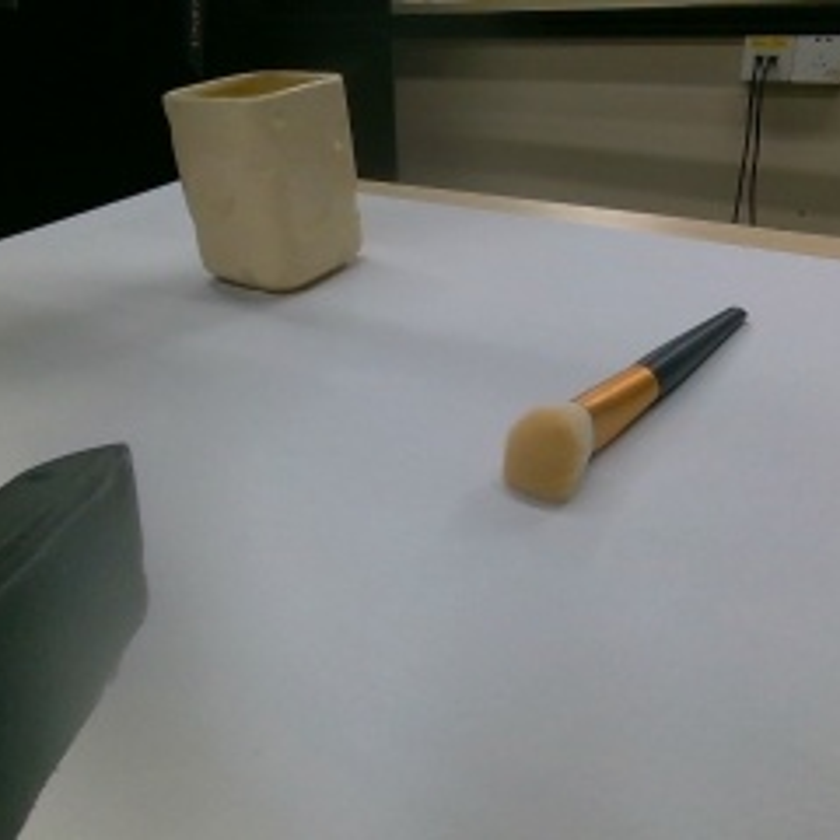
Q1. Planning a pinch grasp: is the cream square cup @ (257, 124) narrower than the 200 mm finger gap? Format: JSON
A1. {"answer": true}

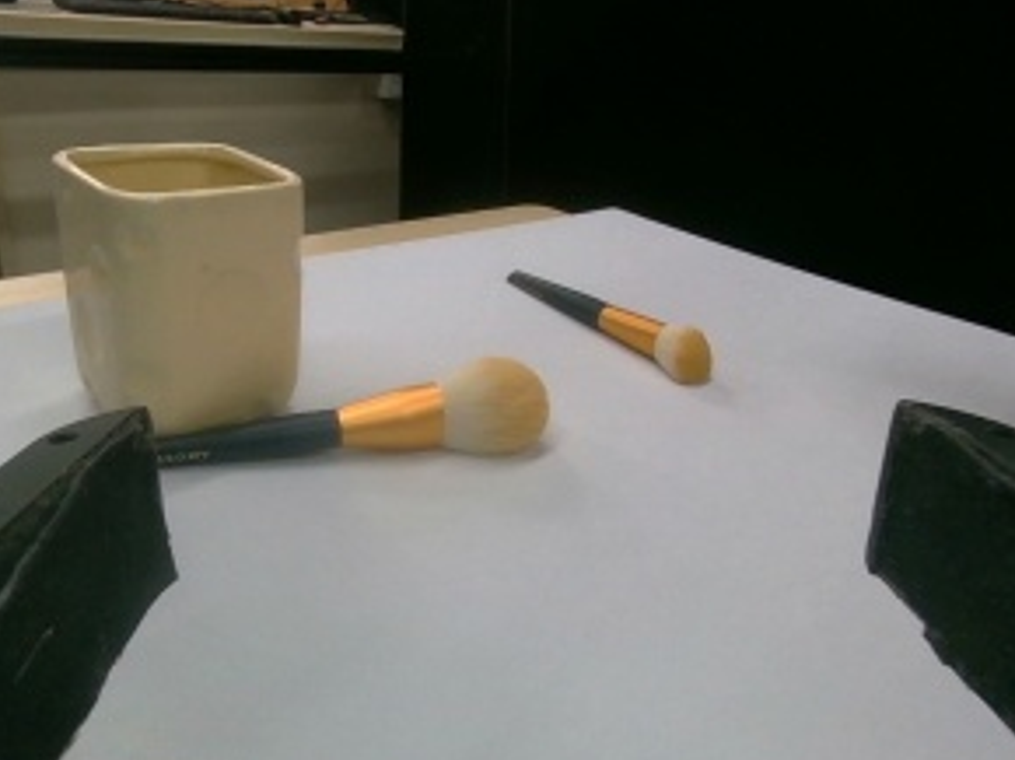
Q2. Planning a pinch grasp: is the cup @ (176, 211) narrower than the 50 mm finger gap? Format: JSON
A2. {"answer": false}

